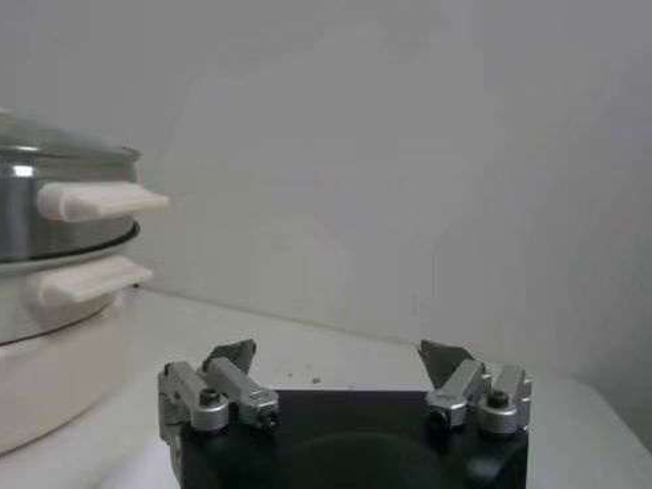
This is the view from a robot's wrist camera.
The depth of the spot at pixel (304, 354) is 54 cm.
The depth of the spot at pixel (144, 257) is 67 cm.
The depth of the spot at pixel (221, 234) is 64 cm.
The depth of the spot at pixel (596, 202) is 53 cm.
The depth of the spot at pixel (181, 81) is 61 cm.
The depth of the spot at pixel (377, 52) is 55 cm.
